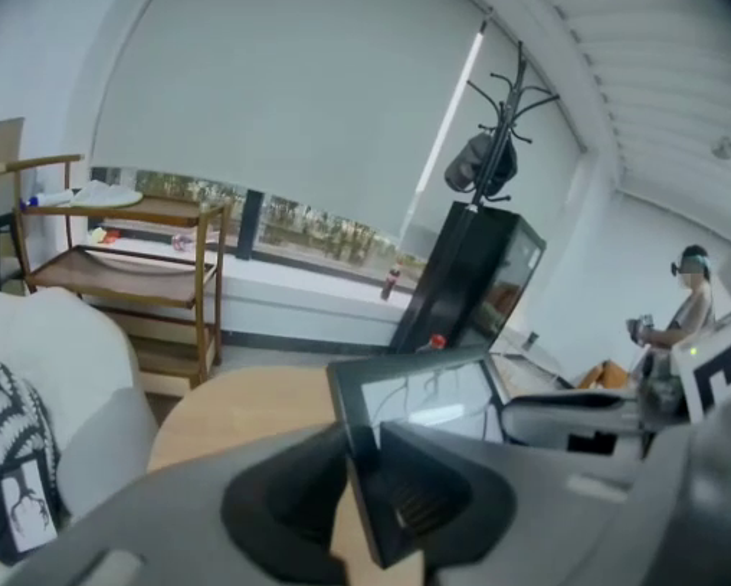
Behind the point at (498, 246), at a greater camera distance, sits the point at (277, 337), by 8 in.
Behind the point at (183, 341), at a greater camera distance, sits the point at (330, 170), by 9 in.
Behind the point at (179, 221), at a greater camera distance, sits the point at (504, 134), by 11 in.
